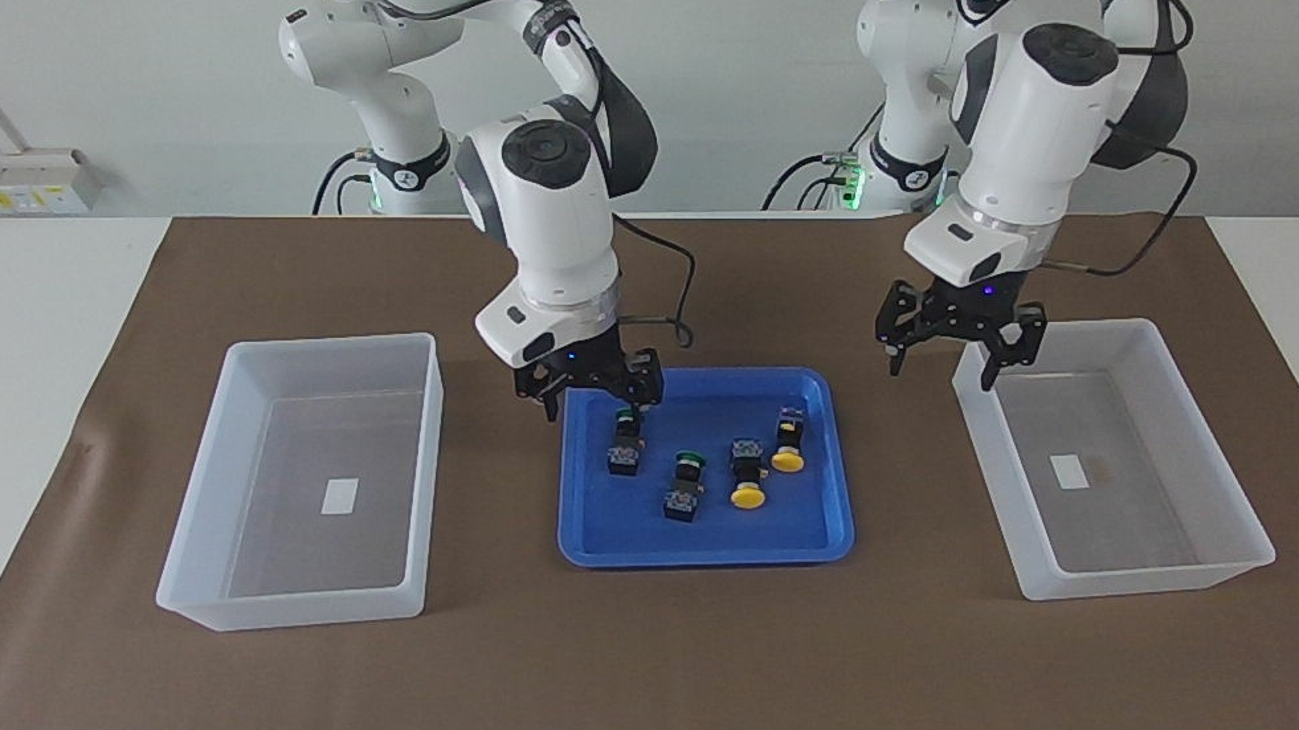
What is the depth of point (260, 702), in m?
0.822
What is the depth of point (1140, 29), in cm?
67.8
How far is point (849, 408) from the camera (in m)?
1.045
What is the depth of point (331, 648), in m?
0.856
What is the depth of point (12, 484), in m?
0.956
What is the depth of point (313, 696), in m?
0.827
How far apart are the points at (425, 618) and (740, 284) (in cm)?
61.1
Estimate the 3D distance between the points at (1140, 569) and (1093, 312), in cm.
38.5
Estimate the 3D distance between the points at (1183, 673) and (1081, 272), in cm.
58.0
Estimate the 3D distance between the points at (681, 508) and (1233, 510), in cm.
60.5
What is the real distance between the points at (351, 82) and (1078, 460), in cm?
107.6
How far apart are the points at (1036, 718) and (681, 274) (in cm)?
70.5
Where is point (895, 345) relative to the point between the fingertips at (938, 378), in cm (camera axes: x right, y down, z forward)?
-5.3, -3.2, -3.5
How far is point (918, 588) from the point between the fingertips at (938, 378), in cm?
24.8
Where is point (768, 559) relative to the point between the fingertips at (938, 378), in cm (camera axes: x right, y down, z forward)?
-16.3, 20.4, 8.4
